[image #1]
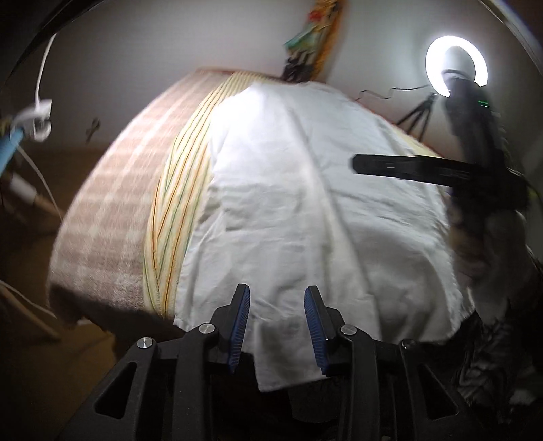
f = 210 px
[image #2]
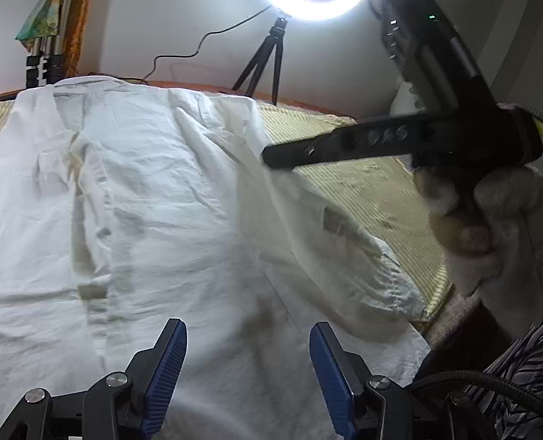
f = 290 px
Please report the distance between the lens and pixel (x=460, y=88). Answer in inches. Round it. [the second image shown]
4in
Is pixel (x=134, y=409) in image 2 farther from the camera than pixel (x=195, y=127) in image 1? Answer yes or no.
No
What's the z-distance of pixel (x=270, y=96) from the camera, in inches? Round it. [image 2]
25in
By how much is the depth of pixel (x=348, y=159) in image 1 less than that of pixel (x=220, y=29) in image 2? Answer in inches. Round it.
9in
